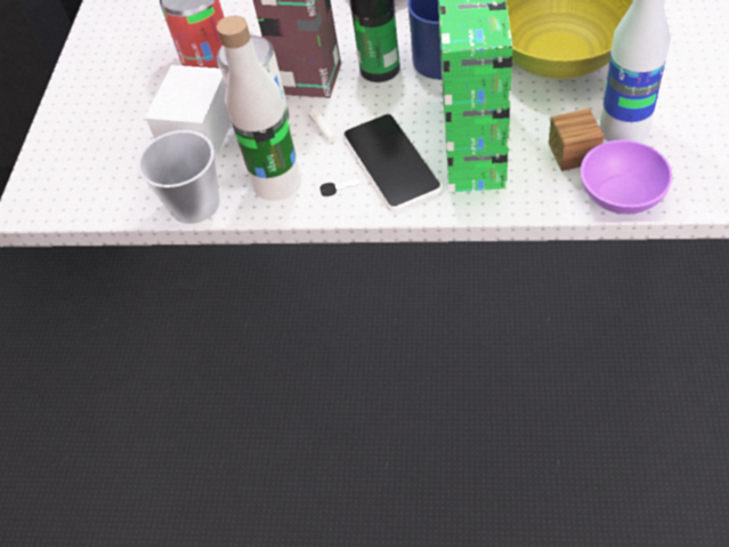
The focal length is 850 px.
What's the camera depth reading for the cup at 180,166? Reply in plain English. -> It's roughly 101.0 centimeters from the lens.
What's the depth of the block at 573,137 in this frame? Reply in plain English. -> About 95.3 centimeters from the camera.
Which is the more faraway one, the phone at 391,162 or the box at 476,91? Reply in plain English. -> The phone lies farther out.
